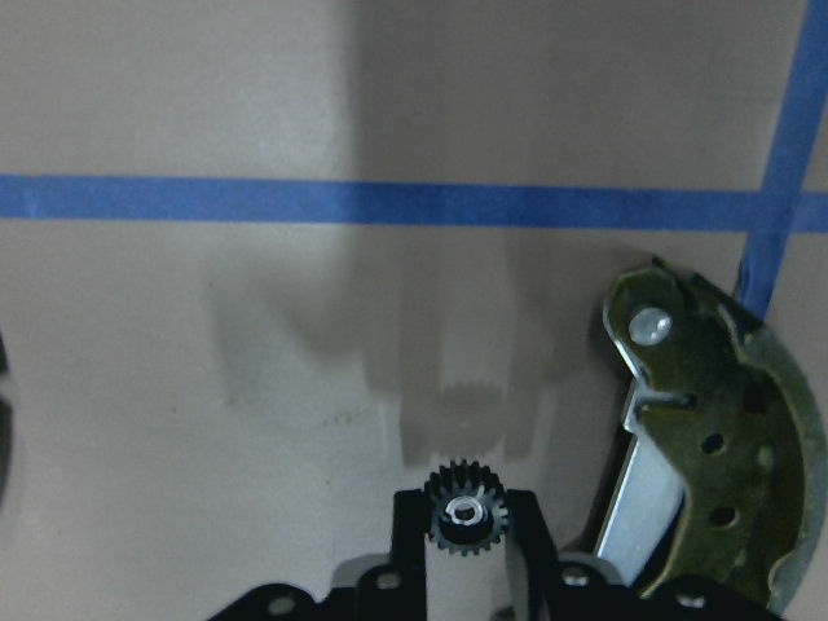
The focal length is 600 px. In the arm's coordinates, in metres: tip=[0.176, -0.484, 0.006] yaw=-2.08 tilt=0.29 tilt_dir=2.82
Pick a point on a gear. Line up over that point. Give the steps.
Gear: at (470, 514)
Going straight down, the gripper lands at: (464, 528)
Gap right in the image ≈ 0.001 m
Gap up in the image ≈ 0.009 m
Image right, in the arm's axes = (cos(yaw), sin(yaw)) = (cos(-2.08), sin(-2.08)) = (-0.487, -0.873)
Image up, in the arm's axes = (-sin(yaw), cos(yaw)) = (0.873, -0.487)
Move = gap right * image right + gap up * image up = 0.001 * (-0.487, -0.873) + 0.009 * (0.873, -0.487) = (0.007, -0.005) m
New position = tip + move = (0.176, -0.484) + (0.007, -0.005) = (0.183, -0.489) m
Length of the move = sqrt(0.007^2 + (-0.005)^2) = 0.009 m
Lined up before moving (within 0.02 m)? 0.009 < 0.02, so yes
